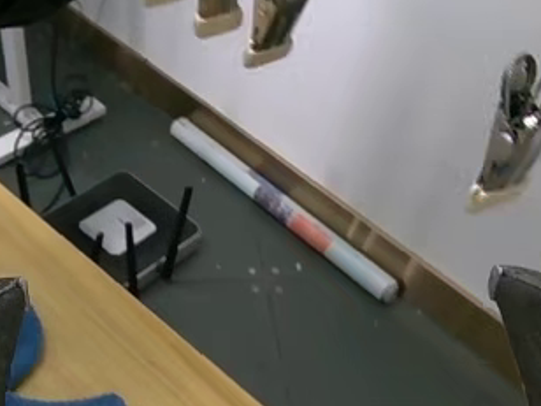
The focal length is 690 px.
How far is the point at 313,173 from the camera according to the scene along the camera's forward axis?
130.4 cm

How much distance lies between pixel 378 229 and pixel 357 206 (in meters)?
0.063

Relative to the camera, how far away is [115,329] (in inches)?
15.77

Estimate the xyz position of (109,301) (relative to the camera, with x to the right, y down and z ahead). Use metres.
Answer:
(-0.098, 0.061, 0.414)

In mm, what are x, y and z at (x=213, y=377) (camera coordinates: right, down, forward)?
(-32, 100, 388)

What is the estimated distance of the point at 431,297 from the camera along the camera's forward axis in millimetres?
1183

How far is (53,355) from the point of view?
381 millimetres

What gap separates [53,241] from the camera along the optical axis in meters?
0.442

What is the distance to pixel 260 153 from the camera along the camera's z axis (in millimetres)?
1330

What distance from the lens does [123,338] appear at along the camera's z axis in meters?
0.397

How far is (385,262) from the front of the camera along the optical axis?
4.015 ft

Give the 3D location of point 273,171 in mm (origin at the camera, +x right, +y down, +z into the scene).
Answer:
(5, -60, 1327)

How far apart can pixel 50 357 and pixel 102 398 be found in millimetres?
46

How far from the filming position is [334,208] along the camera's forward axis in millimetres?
1259

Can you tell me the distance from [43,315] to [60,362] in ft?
0.116

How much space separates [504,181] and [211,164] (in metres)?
1.103
